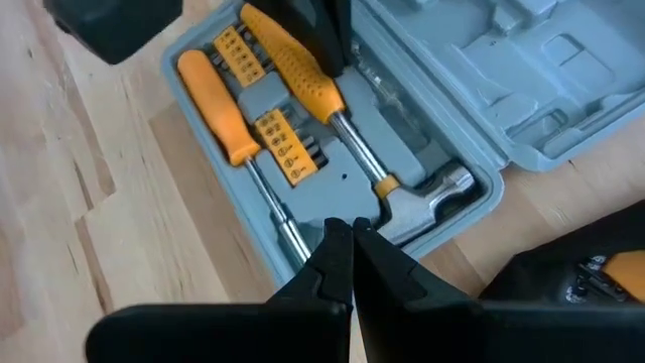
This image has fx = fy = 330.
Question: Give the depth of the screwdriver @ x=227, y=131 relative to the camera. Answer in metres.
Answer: 0.191

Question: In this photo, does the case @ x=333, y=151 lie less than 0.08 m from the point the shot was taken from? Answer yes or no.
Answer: No

